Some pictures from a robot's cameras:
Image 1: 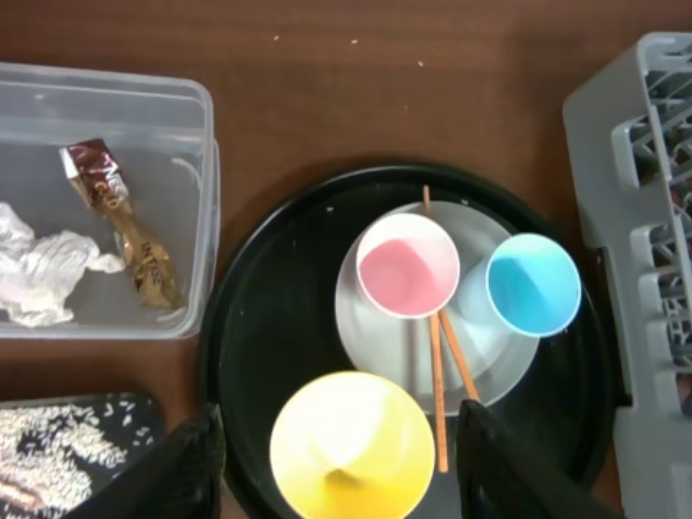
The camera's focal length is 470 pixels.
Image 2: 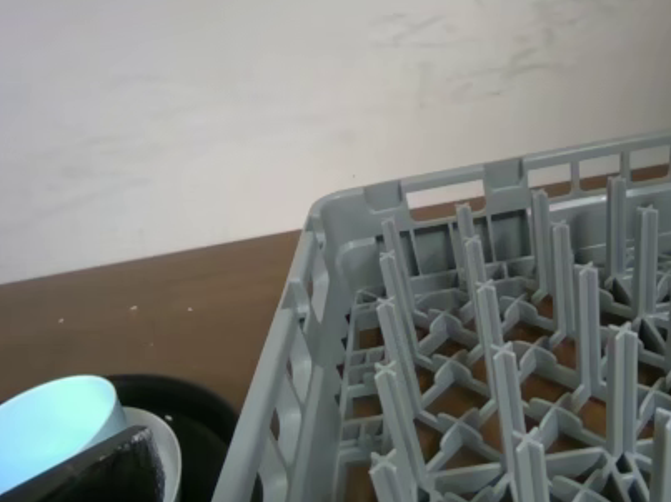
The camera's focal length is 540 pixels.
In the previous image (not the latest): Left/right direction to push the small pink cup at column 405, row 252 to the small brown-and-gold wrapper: left.
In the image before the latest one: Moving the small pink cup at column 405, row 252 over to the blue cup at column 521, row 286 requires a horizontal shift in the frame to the right.
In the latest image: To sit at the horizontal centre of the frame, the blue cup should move right.
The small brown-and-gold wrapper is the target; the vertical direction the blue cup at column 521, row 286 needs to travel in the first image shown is up.
